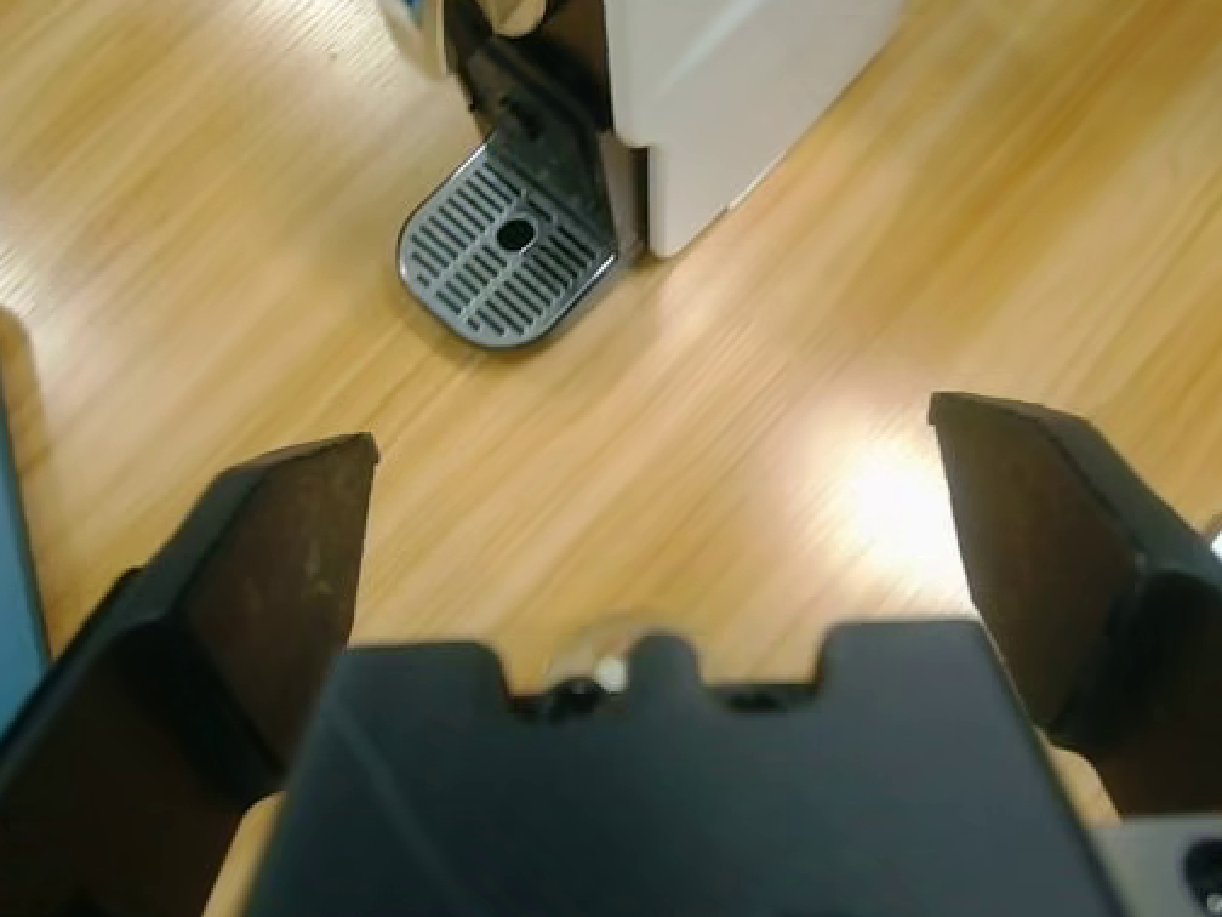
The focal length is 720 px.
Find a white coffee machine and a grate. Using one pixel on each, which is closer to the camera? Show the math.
White coffee machine: at (648, 23), depth ≈ 19.7 cm
Grate: at (498, 258), depth ≈ 32.4 cm
Comparison: 19.7 < 32.4
Closer: white coffee machine
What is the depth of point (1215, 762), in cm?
7.0
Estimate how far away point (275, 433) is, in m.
0.337
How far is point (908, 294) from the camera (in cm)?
35.0
